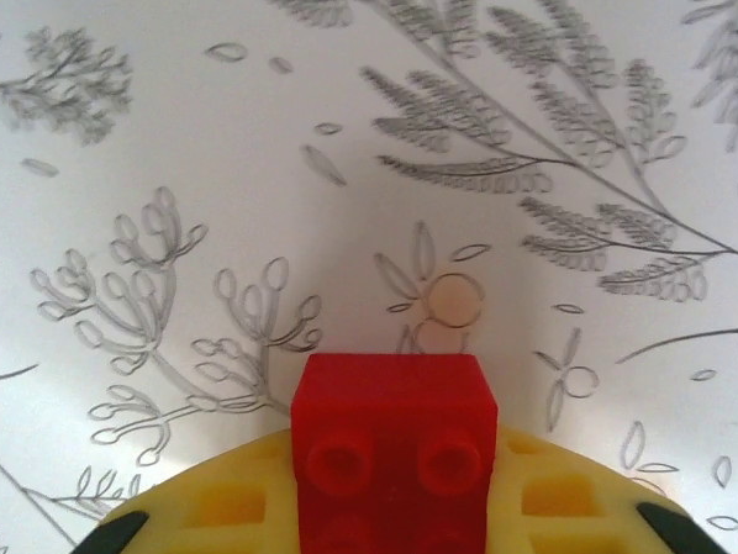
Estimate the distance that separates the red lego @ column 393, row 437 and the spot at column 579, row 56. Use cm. About 6.8 cm
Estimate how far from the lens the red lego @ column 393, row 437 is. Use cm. About 7.3 cm
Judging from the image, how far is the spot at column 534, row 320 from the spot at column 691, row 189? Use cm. About 3.5 cm
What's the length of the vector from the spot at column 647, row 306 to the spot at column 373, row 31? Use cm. About 6.8 cm
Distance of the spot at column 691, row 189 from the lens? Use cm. About 8.1 cm
